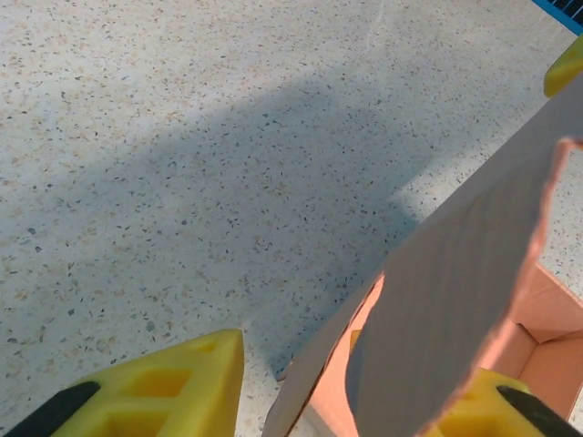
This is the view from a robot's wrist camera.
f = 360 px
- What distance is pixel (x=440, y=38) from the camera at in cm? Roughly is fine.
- 40 cm, roughly.
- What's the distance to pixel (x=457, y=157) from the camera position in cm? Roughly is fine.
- Approximately 30 cm.
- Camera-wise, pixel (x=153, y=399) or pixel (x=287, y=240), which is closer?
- Pixel (x=153, y=399) is closer.
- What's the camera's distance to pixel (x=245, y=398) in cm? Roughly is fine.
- Around 18 cm.
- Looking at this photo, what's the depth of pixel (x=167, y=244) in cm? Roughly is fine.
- Maybe 21 cm.
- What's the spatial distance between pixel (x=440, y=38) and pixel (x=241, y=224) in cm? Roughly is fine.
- Best guess: 34 cm.
